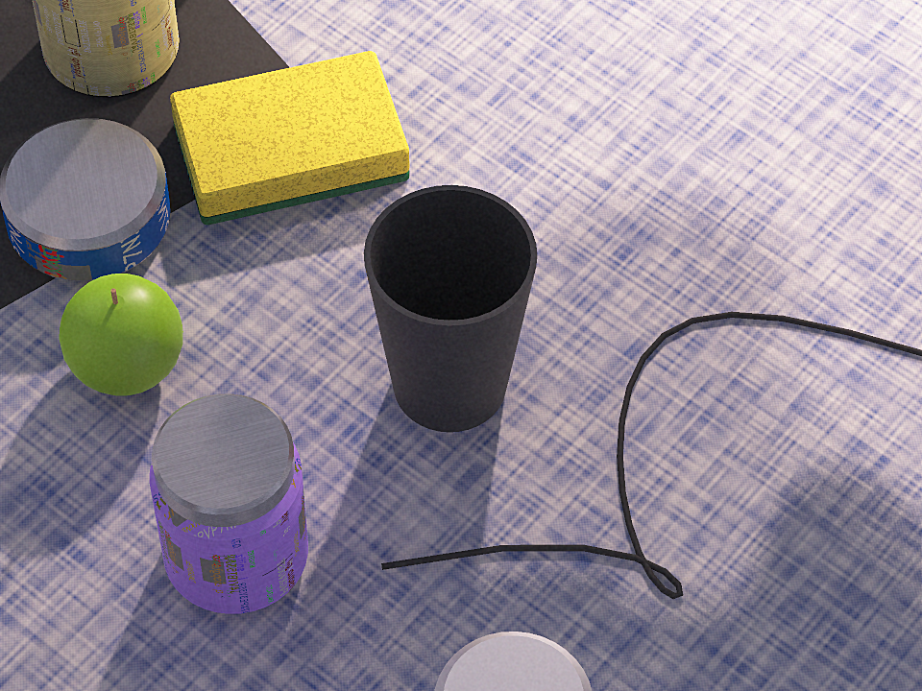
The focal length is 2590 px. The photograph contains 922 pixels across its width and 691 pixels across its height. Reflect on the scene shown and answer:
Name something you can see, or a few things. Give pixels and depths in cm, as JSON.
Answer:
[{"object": "sponge", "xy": [289, 137], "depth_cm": 134.5}, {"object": "can", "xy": [84, 199], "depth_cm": 131.0}]

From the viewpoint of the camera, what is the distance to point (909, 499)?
4.122 ft

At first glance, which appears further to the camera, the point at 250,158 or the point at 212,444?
the point at 250,158

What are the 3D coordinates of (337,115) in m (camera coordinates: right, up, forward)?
(-0.065, 0.120, 1.353)

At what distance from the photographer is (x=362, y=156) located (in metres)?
1.338

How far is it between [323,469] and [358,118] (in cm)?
20.1

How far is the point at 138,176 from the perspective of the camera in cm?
131.8

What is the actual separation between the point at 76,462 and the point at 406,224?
0.663 ft

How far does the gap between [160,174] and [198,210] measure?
36 mm

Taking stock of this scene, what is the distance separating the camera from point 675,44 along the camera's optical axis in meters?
1.416

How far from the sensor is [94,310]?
1.249m

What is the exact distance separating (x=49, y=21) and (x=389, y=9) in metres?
0.193

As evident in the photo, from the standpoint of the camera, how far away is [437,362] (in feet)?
3.971

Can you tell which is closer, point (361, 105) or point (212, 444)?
point (212, 444)

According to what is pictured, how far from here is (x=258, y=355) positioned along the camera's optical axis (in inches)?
51.20

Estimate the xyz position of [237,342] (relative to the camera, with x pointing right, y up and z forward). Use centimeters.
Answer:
(-11.3, 0.2, 130.5)

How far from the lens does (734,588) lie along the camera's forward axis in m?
1.228

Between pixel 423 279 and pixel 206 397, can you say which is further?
pixel 423 279
